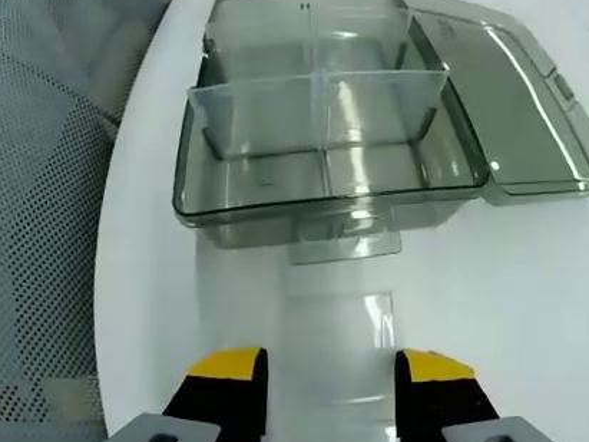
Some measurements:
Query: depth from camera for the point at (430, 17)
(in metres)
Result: 0.158
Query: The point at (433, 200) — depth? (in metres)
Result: 0.096
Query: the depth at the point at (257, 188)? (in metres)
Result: 0.151
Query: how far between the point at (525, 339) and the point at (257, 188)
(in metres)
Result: 0.157
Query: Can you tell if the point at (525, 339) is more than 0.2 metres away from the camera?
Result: No.
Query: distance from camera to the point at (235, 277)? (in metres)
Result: 0.137
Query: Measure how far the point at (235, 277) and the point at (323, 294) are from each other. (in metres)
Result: 0.041
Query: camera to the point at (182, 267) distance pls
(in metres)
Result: 0.141
